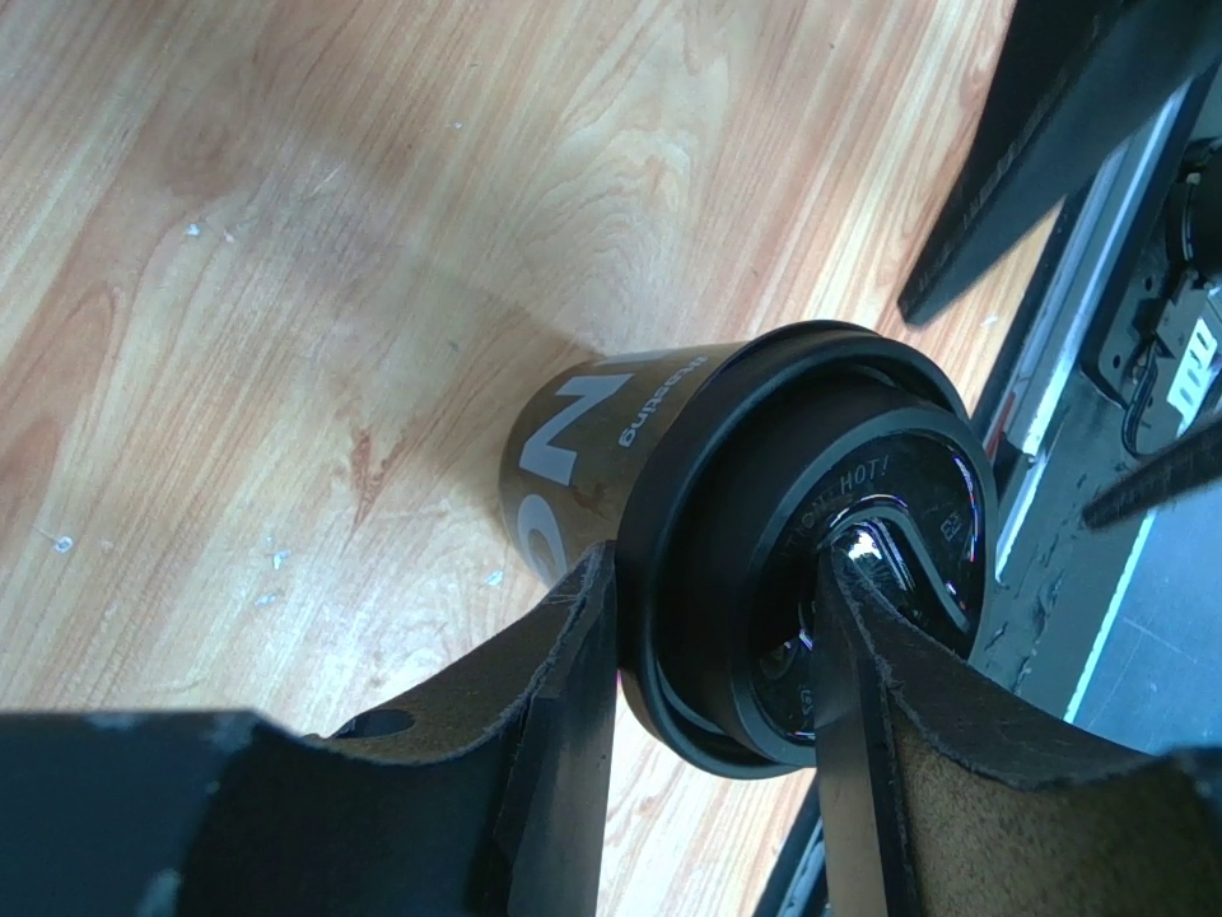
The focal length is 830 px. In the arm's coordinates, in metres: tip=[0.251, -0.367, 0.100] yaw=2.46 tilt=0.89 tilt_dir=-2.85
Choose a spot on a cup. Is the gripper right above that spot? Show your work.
Cup: pixel (607, 443)
Going straight down, the gripper lands at: (717, 571)
Error right in the picture ~ -0.009 m
Error up in the picture ~ 0.021 m
Picture right, in the arm's axes = (cos(yaw), sin(yaw)) = (cos(2.46), sin(2.46)) = (-0.777, 0.630)
Picture up, in the arm's axes = (-sin(yaw), cos(yaw)) = (-0.630, -0.777)
Move = error right * picture right + error up * picture up = -0.009 * (-0.777, 0.630) + 0.021 * (-0.630, -0.777) = (-0.006, -0.022) m
Goal = tip + move = (0.251, -0.367) + (-0.006, -0.022) = (0.245, -0.389) m
Distance to move = sqrt((-0.006)**2 + (-0.022)**2) = 0.023 m
Lined up (within 0.02 m)? 0.023 >= 0.02, so no
